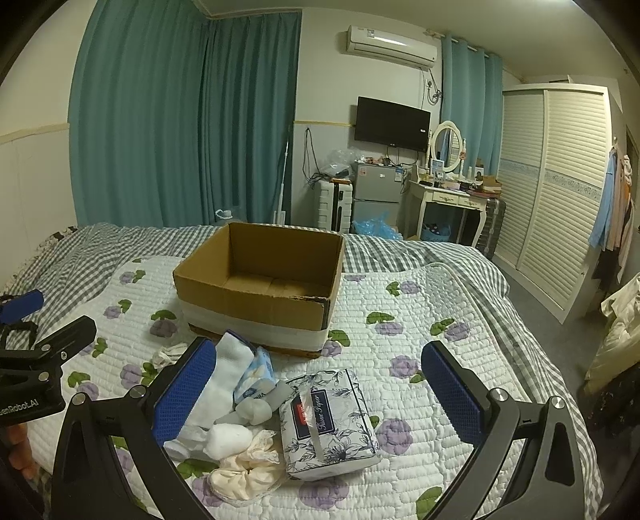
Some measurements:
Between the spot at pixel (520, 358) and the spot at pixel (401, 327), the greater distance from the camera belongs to the spot at pixel (401, 327).
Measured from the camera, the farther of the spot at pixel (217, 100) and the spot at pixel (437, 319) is the spot at pixel (217, 100).
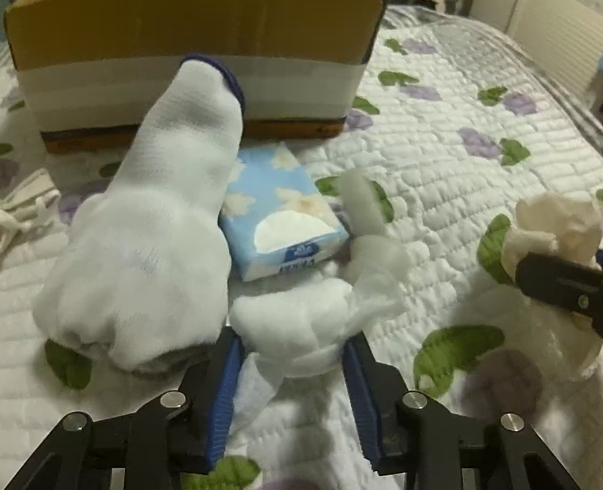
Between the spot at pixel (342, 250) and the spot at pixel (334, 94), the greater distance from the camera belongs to the spot at pixel (334, 94).
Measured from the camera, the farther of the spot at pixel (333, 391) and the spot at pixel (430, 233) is the spot at pixel (430, 233).
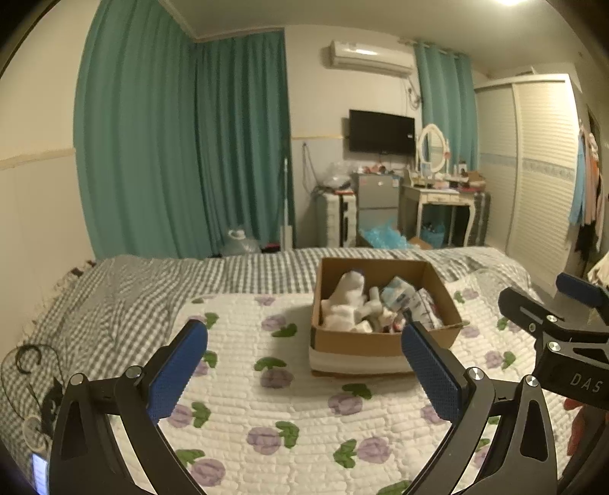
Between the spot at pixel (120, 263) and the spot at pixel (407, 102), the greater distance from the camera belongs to the spot at pixel (407, 102).
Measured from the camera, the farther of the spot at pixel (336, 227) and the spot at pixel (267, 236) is the spot at pixel (267, 236).
